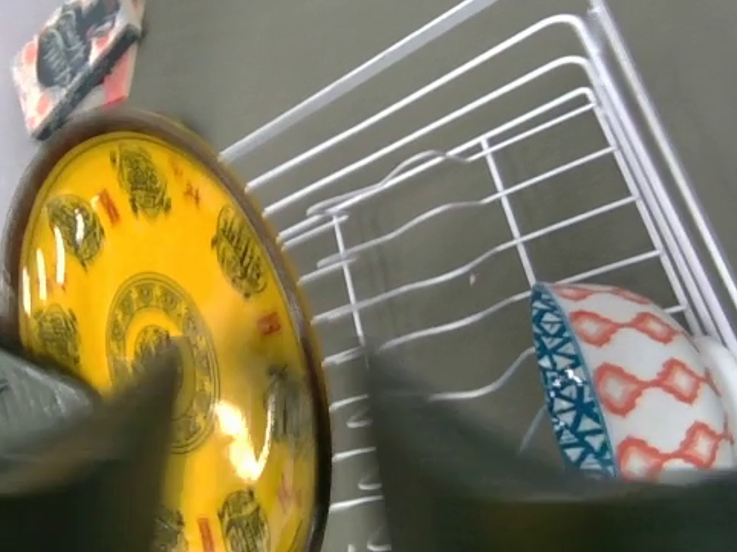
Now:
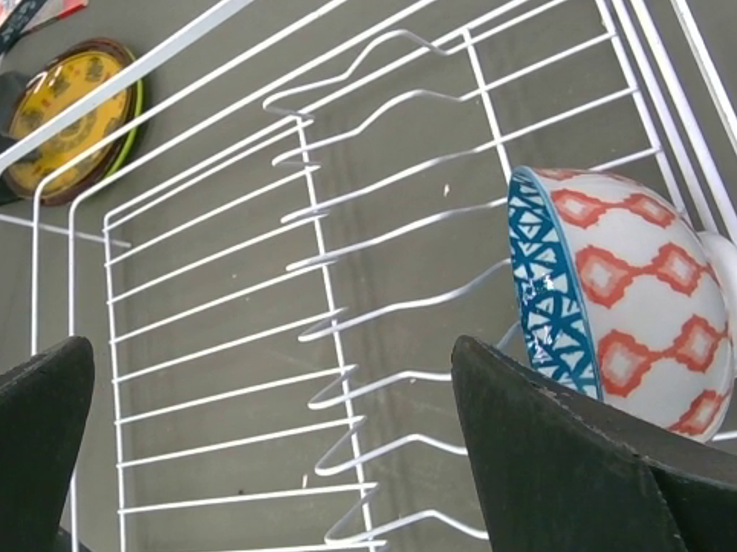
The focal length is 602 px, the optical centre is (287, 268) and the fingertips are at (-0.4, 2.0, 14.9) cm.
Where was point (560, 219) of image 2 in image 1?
[578, 338]
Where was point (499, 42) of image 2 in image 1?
[514, 151]
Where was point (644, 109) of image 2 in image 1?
[646, 215]
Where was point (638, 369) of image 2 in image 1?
[651, 468]
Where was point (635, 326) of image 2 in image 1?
[646, 432]
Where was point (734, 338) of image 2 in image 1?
[734, 437]
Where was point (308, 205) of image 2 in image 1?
[347, 301]
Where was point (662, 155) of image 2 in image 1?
[665, 257]
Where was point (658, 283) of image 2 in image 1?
[664, 395]
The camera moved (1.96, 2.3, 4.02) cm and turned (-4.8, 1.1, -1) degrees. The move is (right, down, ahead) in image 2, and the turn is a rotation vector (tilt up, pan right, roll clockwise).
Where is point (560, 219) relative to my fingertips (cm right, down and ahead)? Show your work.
Same point in image 1: (578, 338)
Lens distortion: small
With the camera's turn undone = (578, 338) rotated by (4.8, -1.1, 1) degrees = (561, 292)
Shift in y = 292 − 219 = 73 px
Pixels from centre = 292 − 268 = 24 px
Depth = (focal length × move down − pixels from centre × move ahead) ÷ shift = (602 × 2.3 − 24 × 4.02) ÷ 73 = (1384.6 − 96.48) ÷ 73 = 1288.12 ÷ 73 = 17.6 cm
Right of the camera = (x − centre x) × depth ÷ focal length = (560 − 287) × 17.6 ÷ 602 = 8.0 cm
Down from the camera = (y − centre y) × depth ÷ focal length = (219 − 268) × 17.6 ÷ 602 = -1.4 cm
From the fingertips = (right, down, depth) − fingertips = (8.0, -1.4, 17.6) − (-0.4, 2.0, 14.9) = (8.4, -3.4, 2.7) cm
Between the fingers? no
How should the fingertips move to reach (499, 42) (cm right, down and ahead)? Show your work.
Same point in image 1: (514, 151)
Lens distortion: small
With the camera's turn undone = (514, 151) rotated by (4.8, -1.1, 1) degrees = (508, 103)
Shift in y = 103 − 42 = 61 px
Pixels from centre = 103 − 268 = -165 px
Depth = (focal length × move down − pixels from centre × move ahead) ÷ shift = (602 × 2.3 − (-165) × 4.02) ÷ 61 = (1384.6 − (-663.3)) ÷ 61 = 2047.9 ÷ 61 = 33.6 cm
Right of the camera ≈ 12.0 cm
Down from the camera ≈ -12.8 cm
From the fingertips = (right, down, depth) − fingertips = (12.0, -12.8, 33.6) − (-0.4, 2.0, 14.9) = (12.4, -14.8, 18.7) cm
Between the fingers? no
